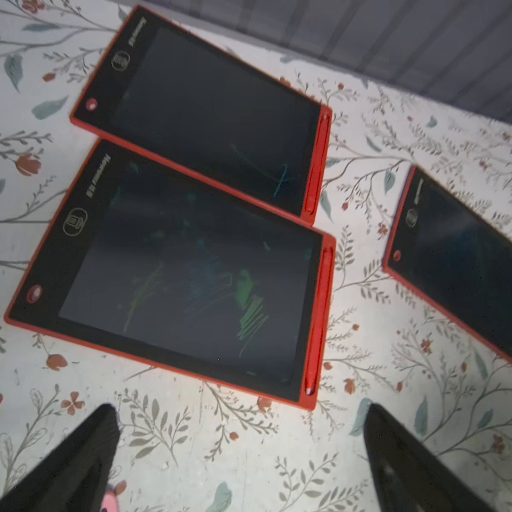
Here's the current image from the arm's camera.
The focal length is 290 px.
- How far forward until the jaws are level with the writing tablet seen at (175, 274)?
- approx. 12.5 centimetres
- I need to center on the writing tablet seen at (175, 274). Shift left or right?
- left
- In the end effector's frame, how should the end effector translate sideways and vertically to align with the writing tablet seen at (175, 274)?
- left by 4.8 centimetres, down by 2.2 centimetres
